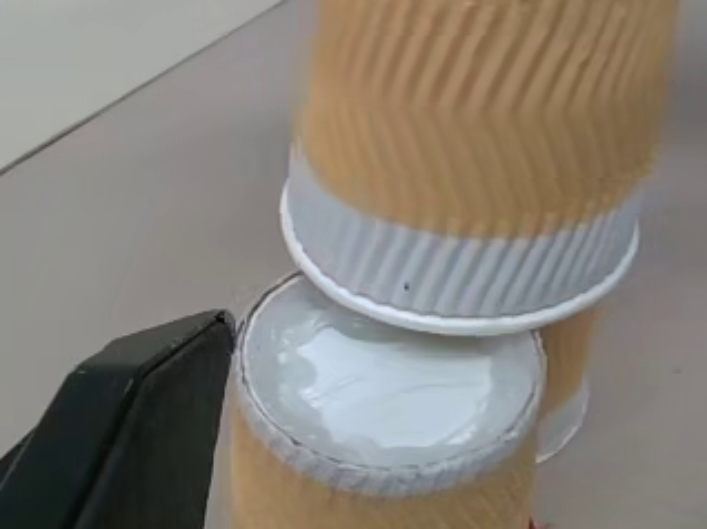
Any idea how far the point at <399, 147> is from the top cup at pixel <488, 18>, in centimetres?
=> Approx. 2.4 centimetres
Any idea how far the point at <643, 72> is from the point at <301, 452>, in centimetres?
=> Approx. 7.9 centimetres
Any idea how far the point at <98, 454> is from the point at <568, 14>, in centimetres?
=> Approx. 8.5 centimetres
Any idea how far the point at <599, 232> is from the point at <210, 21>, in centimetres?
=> Approx. 31.8 centimetres
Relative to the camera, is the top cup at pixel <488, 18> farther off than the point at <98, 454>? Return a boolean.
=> True
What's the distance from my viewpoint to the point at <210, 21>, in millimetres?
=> Approx. 422 millimetres
